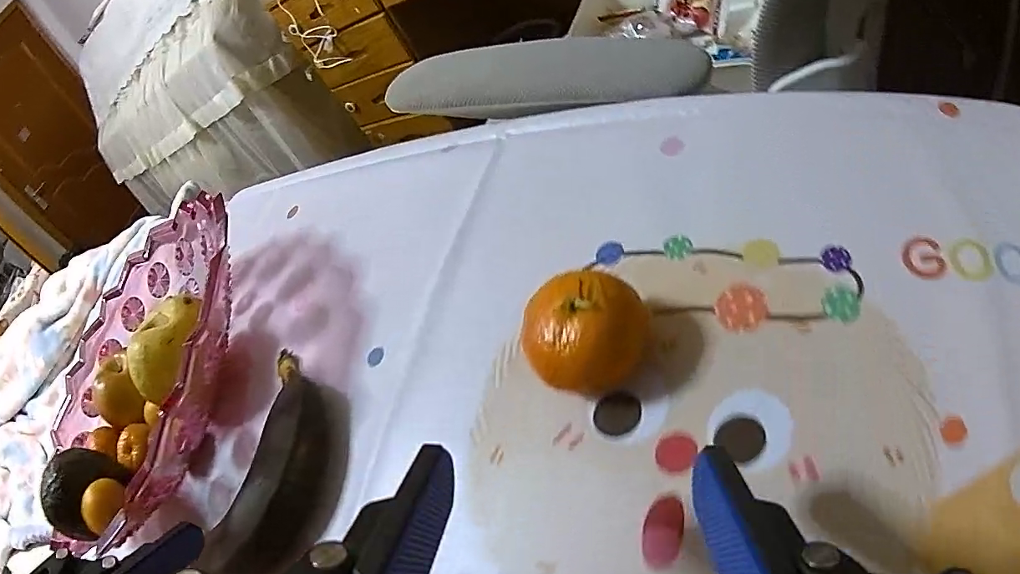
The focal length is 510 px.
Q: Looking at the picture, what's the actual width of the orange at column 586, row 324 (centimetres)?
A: ~4.4 cm
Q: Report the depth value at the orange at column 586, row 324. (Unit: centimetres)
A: ~16.4 cm
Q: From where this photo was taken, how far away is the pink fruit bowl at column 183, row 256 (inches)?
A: ~12.3 in
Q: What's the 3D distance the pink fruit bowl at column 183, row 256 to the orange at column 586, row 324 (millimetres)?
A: ~348 mm
